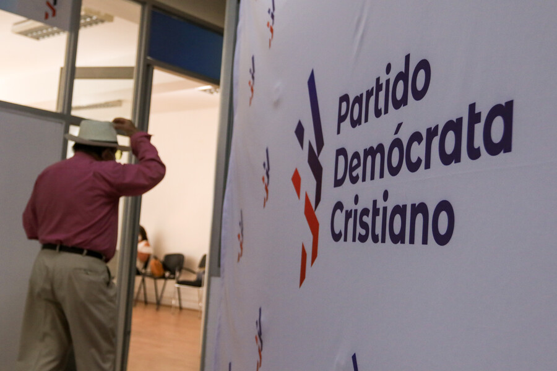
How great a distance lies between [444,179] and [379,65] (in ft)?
1.43

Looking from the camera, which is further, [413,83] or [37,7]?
[37,7]

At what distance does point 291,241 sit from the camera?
2066mm

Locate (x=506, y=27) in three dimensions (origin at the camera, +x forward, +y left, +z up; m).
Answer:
(1.06, -0.41, 0.29)

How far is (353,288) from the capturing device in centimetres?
156

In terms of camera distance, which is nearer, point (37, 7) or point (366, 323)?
point (366, 323)

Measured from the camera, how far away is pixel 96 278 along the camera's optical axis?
3129mm

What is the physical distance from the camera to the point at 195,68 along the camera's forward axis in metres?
5.27

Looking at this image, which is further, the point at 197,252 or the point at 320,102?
the point at 197,252

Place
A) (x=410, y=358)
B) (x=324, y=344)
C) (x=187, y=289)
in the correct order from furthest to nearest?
1. (x=187, y=289)
2. (x=324, y=344)
3. (x=410, y=358)

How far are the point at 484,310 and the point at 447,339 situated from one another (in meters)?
0.13

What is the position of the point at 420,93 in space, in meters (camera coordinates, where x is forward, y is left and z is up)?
(1.32, -0.32, 0.21)

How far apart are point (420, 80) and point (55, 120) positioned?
3547 mm

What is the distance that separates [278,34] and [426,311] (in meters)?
1.54

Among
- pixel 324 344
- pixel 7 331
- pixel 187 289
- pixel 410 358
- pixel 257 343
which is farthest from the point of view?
pixel 187 289

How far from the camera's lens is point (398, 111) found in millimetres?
1406

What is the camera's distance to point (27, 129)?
13.5ft

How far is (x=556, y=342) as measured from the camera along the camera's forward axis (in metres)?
0.89

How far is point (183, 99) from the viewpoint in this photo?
9.91 meters

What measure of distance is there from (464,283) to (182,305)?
9.10m

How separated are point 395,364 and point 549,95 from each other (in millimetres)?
684

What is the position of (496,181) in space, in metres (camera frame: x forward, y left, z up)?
(1.06, -0.39, 0.01)

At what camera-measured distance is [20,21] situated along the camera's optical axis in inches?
160
